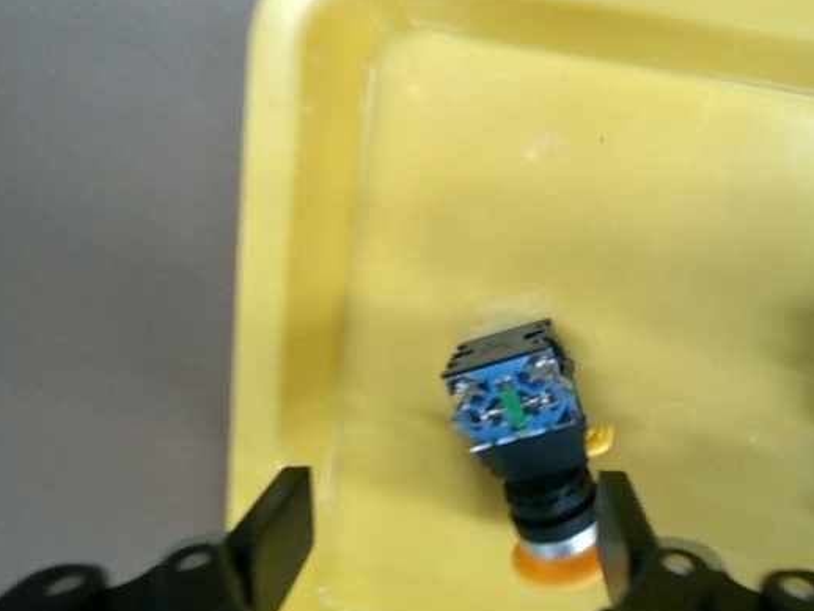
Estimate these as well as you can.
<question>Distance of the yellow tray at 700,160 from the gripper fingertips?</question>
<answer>11.9 centimeters, roughly.</answer>
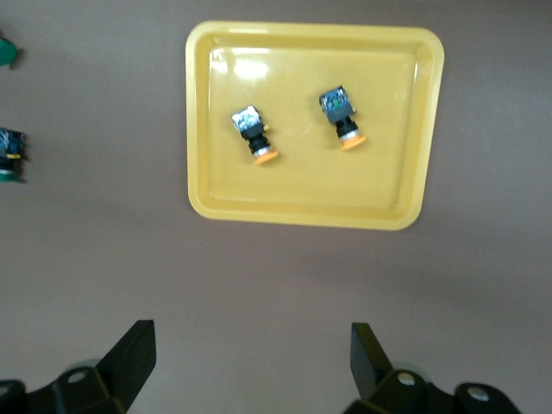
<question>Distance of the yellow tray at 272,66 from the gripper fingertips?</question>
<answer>39.5 centimeters, roughly.</answer>
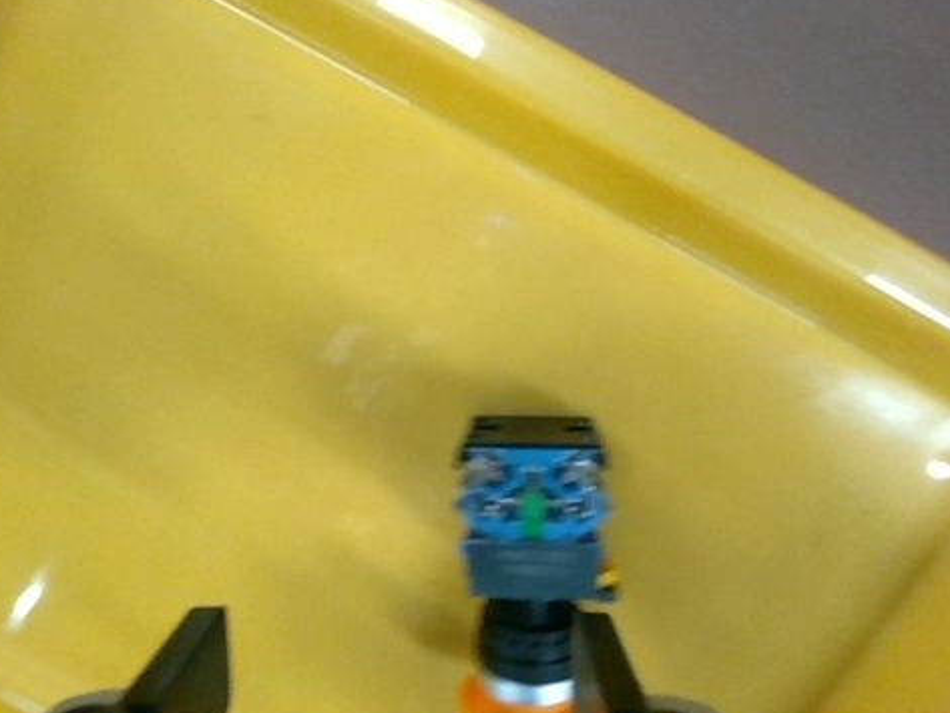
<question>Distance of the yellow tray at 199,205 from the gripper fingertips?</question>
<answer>12.3 centimeters, roughly.</answer>
